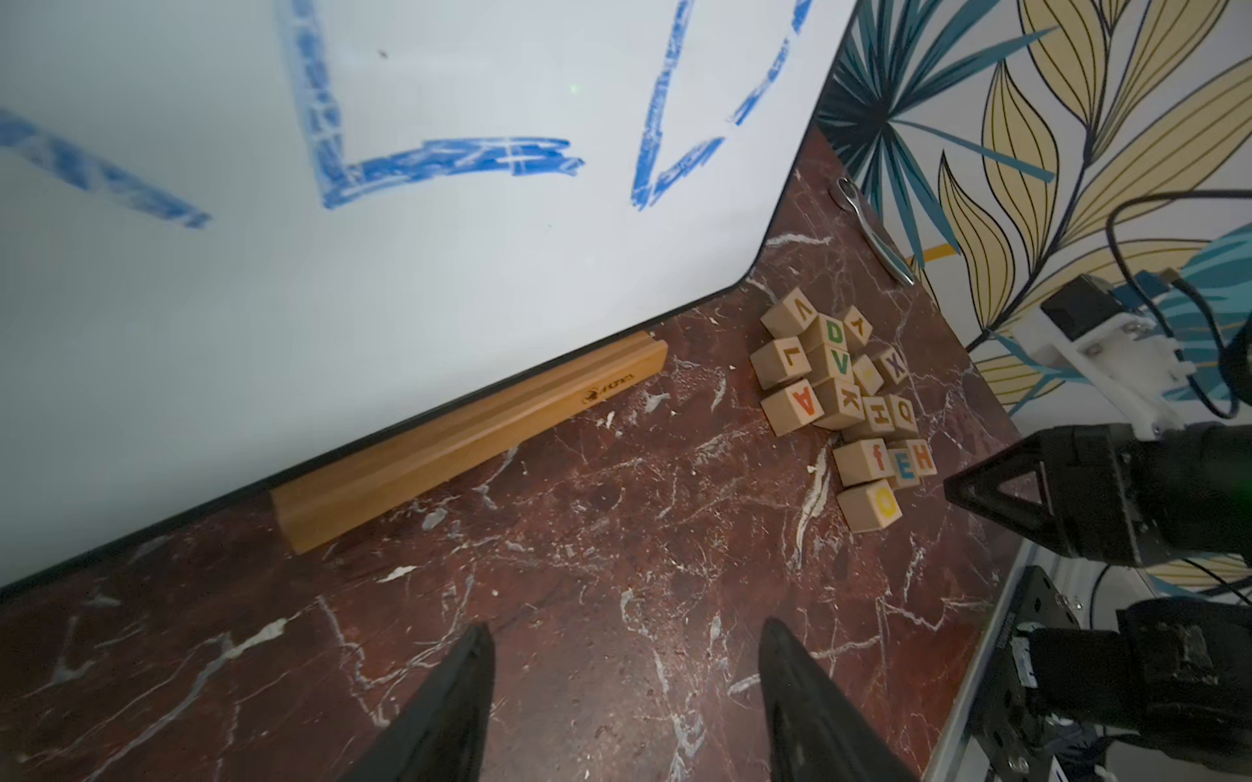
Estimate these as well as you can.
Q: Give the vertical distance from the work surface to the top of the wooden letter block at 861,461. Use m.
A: It reaches 0.030 metres.
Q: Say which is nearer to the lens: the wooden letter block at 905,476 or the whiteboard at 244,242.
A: The whiteboard is closest.
